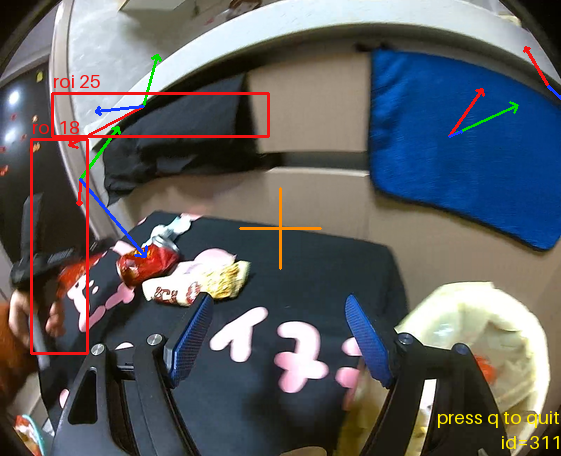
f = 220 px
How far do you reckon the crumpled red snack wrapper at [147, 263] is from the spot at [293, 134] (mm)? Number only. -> 286
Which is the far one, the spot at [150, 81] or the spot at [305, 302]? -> spot at [150, 81]
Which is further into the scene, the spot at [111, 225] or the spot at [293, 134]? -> spot at [111, 225]
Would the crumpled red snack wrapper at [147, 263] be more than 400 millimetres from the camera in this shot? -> No.
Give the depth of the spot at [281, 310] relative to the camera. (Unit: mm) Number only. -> 227
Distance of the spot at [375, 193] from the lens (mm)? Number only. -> 258
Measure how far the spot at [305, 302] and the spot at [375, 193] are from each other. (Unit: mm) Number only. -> 164
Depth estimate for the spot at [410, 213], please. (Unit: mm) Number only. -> 247
